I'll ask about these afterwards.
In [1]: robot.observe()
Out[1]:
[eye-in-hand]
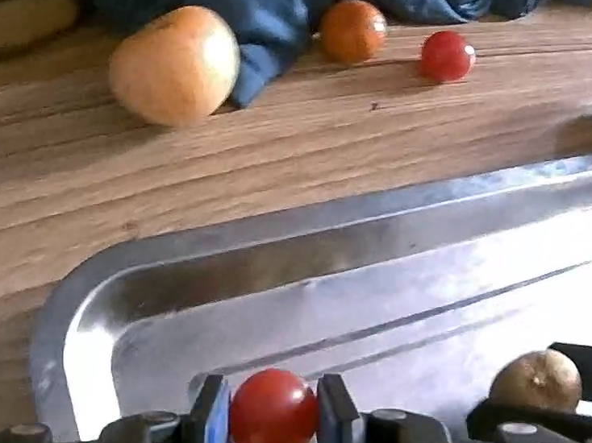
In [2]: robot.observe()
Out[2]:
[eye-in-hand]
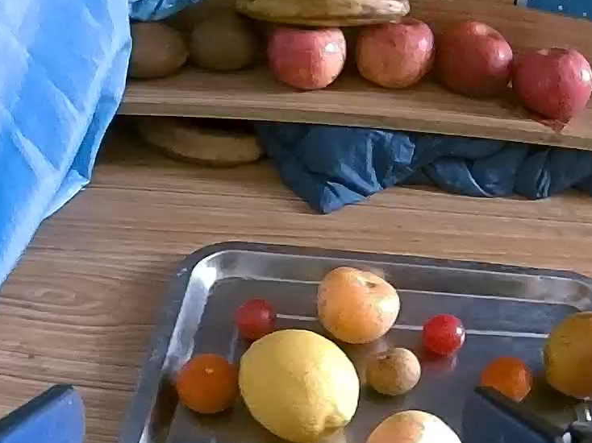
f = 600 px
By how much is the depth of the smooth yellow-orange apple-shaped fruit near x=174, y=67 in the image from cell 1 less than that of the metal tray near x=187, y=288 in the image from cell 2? 17.1 cm
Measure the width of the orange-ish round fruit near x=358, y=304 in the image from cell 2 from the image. 4.9 cm
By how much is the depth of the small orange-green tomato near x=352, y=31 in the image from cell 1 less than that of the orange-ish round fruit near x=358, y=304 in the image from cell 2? 8.7 cm
